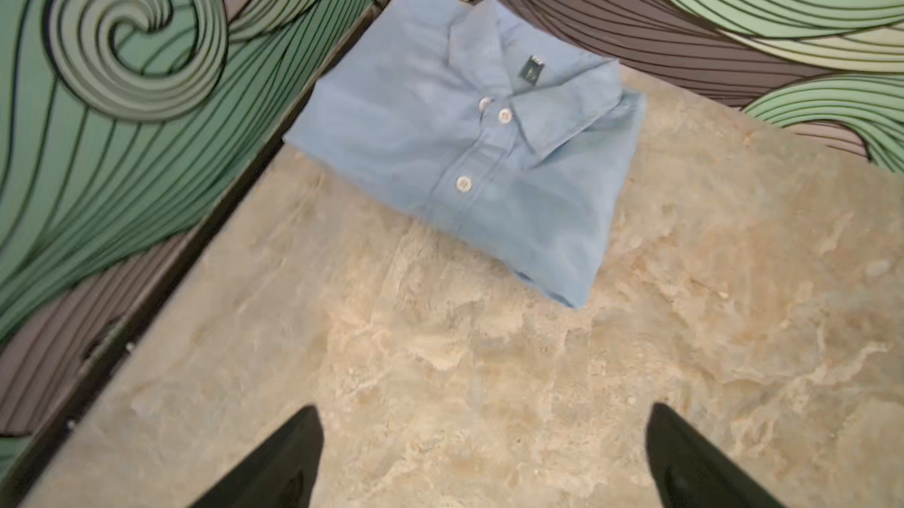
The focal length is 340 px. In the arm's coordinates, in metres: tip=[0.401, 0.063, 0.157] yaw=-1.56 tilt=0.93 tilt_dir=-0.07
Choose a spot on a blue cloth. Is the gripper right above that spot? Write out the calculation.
Blue cloth: at (517, 184)
Going straight down, the gripper lands at: (453, 409)
Gap right in the picture ≈ 0.046 m
Gap up in the picture ≈ 0.151 m
Picture right, in the arm's axes = (cos(yaw), sin(yaw)) = (cos(-1.56), sin(-1.56)) = (0.011, -1.000)
Picture up, in the arm's axes = (-sin(yaw), cos(yaw)) = (1.000, 0.011)
Move = gap right × picture right + gap up × picture up = 0.046 × (0.011, -1.000) + 0.151 × (1.000, 0.011) = (0.152, -0.044) m
Goal = tip + move = (0.401, 0.063) + (0.152, -0.044) = (0.553, 0.019) m
Distance to move = √(0.152² + (-0.044)²) = 0.158 m
Lined up (within 0.02 m)? 0.158 ≥ 0.02, so no
